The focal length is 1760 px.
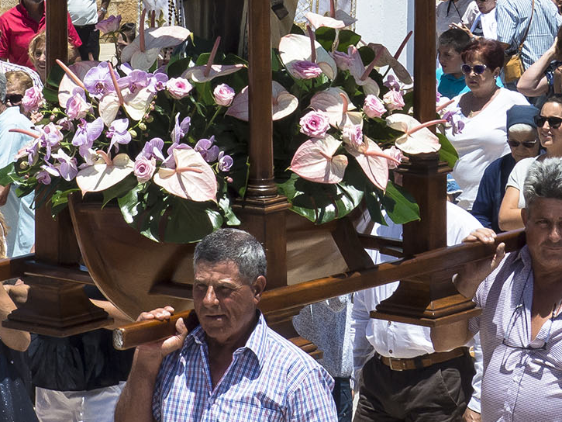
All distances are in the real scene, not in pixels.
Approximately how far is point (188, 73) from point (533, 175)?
4.49 feet

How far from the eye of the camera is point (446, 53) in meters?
9.86

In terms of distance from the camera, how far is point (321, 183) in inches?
185

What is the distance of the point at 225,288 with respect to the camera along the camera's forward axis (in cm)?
456

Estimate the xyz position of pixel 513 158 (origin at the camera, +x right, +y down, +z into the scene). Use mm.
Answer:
(1019, -231, 7840)

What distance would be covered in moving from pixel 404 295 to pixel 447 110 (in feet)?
1.83

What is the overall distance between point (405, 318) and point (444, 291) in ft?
0.54

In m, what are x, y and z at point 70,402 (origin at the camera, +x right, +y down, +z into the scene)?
(-0.78, 0.71, 6.57)

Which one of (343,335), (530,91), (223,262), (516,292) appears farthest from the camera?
(530,91)

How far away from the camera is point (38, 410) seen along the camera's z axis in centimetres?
660

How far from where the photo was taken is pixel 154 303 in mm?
4882

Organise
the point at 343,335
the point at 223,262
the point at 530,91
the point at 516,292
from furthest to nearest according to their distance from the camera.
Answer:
the point at 530,91
the point at 343,335
the point at 516,292
the point at 223,262

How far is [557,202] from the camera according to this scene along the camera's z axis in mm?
5605

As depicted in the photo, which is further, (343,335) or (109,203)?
(343,335)

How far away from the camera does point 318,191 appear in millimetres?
4728

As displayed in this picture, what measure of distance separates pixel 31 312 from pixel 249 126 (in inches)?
36.7

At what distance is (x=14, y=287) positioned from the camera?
5511 millimetres

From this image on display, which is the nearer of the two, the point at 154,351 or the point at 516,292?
the point at 154,351

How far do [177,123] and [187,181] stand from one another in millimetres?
182

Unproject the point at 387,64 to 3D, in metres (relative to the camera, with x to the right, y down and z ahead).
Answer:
(0.31, -0.42, 5.13)

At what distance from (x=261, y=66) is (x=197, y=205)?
0.40m

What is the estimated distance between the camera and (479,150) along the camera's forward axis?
337 inches

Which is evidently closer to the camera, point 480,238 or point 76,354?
point 480,238
